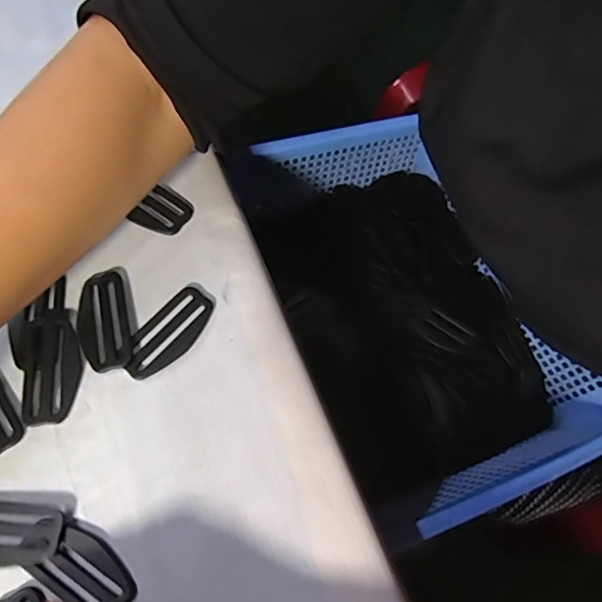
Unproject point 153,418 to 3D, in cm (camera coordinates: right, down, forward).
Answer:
(-7.9, 6.3, 28.4)

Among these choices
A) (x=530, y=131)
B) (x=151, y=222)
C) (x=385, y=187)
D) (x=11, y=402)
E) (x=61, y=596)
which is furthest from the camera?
(x=385, y=187)

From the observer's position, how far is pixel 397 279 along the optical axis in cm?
44.2

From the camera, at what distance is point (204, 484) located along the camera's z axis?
0.273 m

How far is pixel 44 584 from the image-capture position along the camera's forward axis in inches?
9.98

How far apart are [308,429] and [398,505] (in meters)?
0.145

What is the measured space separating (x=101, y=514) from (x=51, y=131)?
0.185 meters

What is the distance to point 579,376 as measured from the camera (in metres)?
0.417

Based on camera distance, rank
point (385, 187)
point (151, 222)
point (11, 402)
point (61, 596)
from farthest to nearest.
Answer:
point (385, 187)
point (151, 222)
point (11, 402)
point (61, 596)

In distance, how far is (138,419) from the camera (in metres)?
0.283

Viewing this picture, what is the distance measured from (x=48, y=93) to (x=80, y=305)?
120 mm

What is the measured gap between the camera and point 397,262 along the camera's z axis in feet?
1.495

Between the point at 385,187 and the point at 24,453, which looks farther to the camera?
the point at 385,187

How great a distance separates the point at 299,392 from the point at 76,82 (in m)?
0.187

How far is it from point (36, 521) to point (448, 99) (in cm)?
28.5

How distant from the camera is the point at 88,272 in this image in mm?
314

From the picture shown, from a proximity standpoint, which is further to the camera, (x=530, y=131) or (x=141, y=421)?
(x=141, y=421)

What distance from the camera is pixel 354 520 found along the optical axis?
0.882 ft

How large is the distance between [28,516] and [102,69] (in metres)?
0.217

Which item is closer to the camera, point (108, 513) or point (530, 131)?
point (530, 131)

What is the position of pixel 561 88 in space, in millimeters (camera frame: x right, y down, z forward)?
(100, -81, 203)

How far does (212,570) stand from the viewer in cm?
26.0

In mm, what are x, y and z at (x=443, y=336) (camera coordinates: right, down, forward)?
(116, 29, 431)
